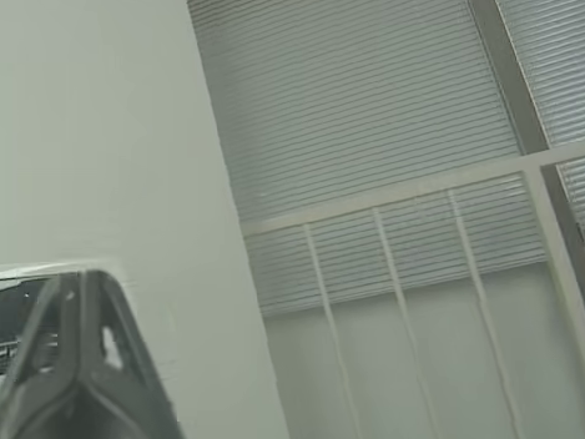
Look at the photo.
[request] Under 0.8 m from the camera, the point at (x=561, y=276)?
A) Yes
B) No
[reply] B) No
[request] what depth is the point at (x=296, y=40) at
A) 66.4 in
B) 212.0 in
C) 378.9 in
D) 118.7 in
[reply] A) 66.4 in
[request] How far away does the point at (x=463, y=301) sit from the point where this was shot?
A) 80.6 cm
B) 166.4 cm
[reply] B) 166.4 cm
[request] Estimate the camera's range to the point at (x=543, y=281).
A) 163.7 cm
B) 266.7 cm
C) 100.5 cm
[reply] A) 163.7 cm
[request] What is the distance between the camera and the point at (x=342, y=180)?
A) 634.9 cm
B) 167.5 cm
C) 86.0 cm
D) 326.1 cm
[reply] B) 167.5 cm
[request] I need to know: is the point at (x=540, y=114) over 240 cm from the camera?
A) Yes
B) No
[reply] B) No
